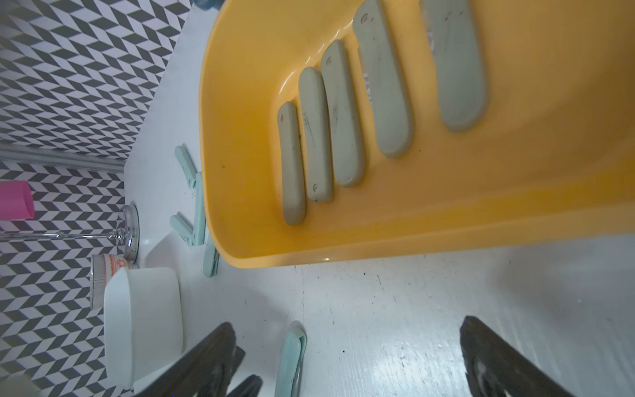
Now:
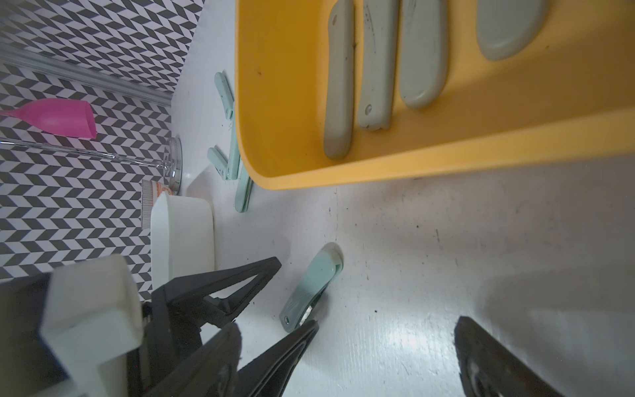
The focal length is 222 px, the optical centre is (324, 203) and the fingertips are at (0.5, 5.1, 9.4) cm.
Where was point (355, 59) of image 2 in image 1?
[301, 146]
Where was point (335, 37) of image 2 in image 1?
[284, 130]
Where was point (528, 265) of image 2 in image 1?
[438, 295]
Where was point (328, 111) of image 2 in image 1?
[284, 185]
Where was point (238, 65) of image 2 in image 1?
[203, 159]
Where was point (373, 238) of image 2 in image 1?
[333, 287]
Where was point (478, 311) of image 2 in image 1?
[414, 335]
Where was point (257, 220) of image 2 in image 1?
[227, 279]
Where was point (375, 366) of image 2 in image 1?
out of view
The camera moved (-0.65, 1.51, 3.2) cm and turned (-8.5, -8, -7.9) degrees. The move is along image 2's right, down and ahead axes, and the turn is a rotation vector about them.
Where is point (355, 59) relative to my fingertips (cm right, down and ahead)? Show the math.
Match in image 1: (301, 146)
Lens distortion: small, but non-square pixels can throw off triangulation
Estimated depth ≈ 15.5 cm
Right of the camera ≈ 2.1 cm
Down from the camera ≈ -9.4 cm
From the fingertips = (right, down, depth) - fingertips = (2.1, -9.4, 15.5) - (0.5, 5.1, 9.4) = (1.6, -14.5, 6.1) cm
If I closed now, would that point be between the fingertips? no
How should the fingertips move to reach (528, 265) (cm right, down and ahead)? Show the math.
Match in image 1: (438, 295)
Lens distortion: small
With the camera's turn undone = (438, 295) rotated by (8.5, 8, 7.9) degrees = (460, 281)
Disparity in x = 460 - 528 = -68 px
Pixels from centre = 460 - 324 = 136 px
Depth = (focal length * move right - pixels from centre * move ahead) / disparity = (222 * (-0.65) - 136 * 3.2) / (-68) = (-144.3 - 435.2) / (-68) = -579.5 / (-68) = 8.5 cm
Right of the camera ≈ 7.8 cm
Down from the camera ≈ 2.2 cm
From the fingertips = (right, down, depth) - fingertips = (7.8, 2.2, 8.5) - (0.5, 5.1, 9.4) = (7.3, -2.9, -0.9) cm
If I closed now, would that point be between the fingertips? no
